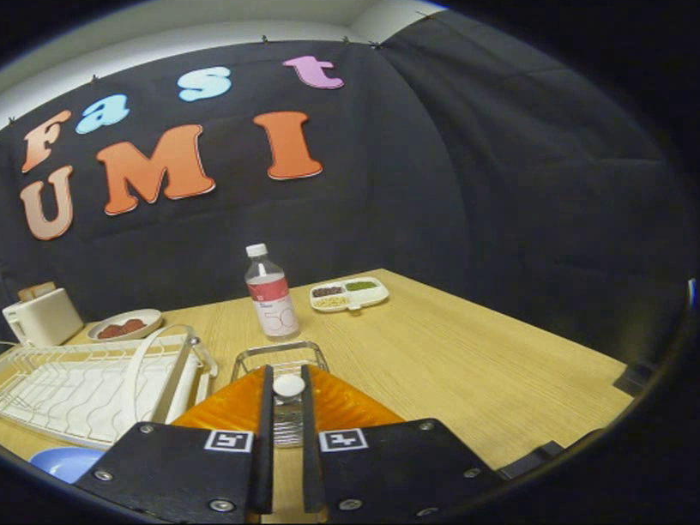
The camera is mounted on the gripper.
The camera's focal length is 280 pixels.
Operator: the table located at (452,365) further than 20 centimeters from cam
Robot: Yes
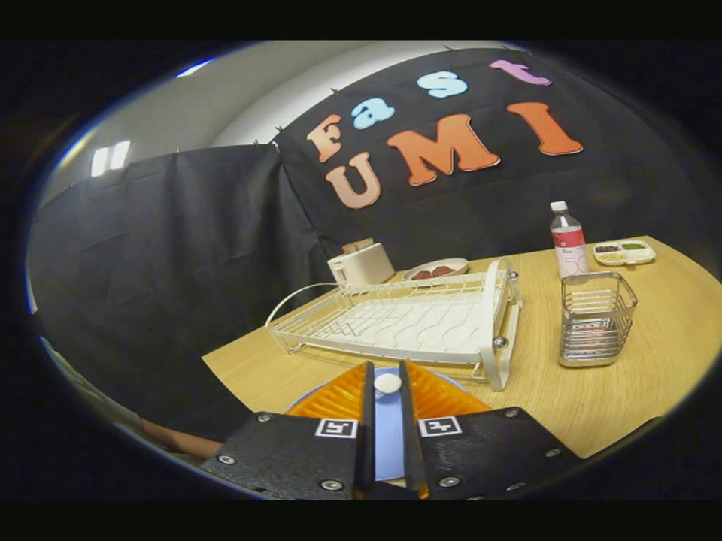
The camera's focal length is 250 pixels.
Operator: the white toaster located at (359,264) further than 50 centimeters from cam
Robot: Yes
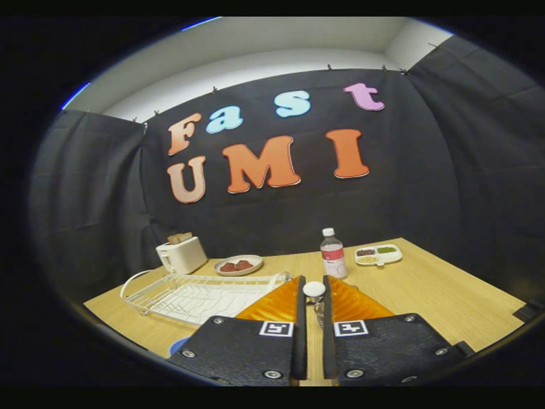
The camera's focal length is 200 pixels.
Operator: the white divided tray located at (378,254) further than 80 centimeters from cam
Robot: No
